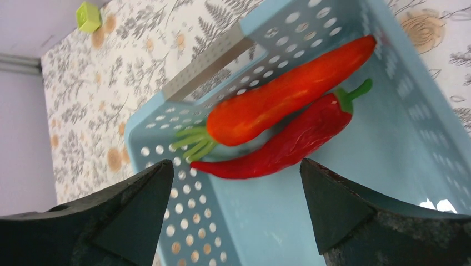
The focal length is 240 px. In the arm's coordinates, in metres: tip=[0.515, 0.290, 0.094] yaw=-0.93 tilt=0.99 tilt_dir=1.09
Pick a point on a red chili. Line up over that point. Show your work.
Red chili: pixel (283, 144)
Spot straight below the gripper: (275, 156)
Error right in the picture ≈ 0.008 m
Error up in the picture ≈ 0.010 m
Picture right, in the arm's axes = (cos(yaw), sin(yaw)) = (cos(-0.93), sin(-0.93)) = (0.598, -0.802)
Picture up, in the arm's axes = (-sin(yaw), cos(yaw)) = (0.802, 0.598)
Move = error right × picture right + error up × picture up = 0.008 × (0.598, -0.802) + 0.010 × (0.802, 0.598) = (0.013, 0.000) m
Target = tip + move = (0.515, 0.290) + (0.013, 0.000) = (0.528, 0.290) m
Distance to move = √(0.013² + 0.000²) = 0.013 m
Already lined up (within 0.02 m)? 0.013 < 0.02, so yes
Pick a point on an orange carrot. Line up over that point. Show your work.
Orange carrot: pixel (289, 91)
Spot straight below the gripper: (275, 156)
Error right in the picture ≈ 0.017 m
Error up in the picture ≈ 0.050 m
Picture right, in the arm's axes = (cos(yaw), sin(yaw)) = (cos(-0.93), sin(-0.93)) = (0.598, -0.802)
Picture up, in the arm's axes = (-sin(yaw), cos(yaw)) = (0.802, 0.598)
Move = error right × picture right + error up × picture up = 0.017 × (0.598, -0.802) + 0.050 × (0.802, 0.598) = (0.050, 0.016) m
Target = tip + move = (0.515, 0.290) + (0.050, 0.016) = (0.565, 0.306) m
Distance to move = √(0.050² + 0.016²) = 0.052 m
Already lined up (within 0.02 m)? 0.052 ≥ 0.02, so no
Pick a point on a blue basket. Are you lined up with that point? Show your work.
Blue basket: pixel (400, 160)
Spot straight below the gripper: (275, 156)
Error right in the picture ≈ 0.085 m
Error up in the picture ≈ -0.002 m
Picture right, in the arm's axes = (cos(yaw), sin(yaw)) = (cos(-0.93), sin(-0.93)) = (0.598, -0.802)
Picture up, in the arm's axes = (-sin(yaw), cos(yaw)) = (0.802, 0.598)
Move = error right × picture right + error up × picture up = 0.085 × (0.598, -0.802) + (-0.002) × (0.802, 0.598) = (0.049, -0.069) m
Target = tip + move = (0.515, 0.290) + (0.049, -0.069) = (0.564, 0.221) m
Distance to move = √(0.049² + (-0.069)²) = 0.085 m
Lined up (within 0.02 m)? 0.085 ≥ 0.02, so no
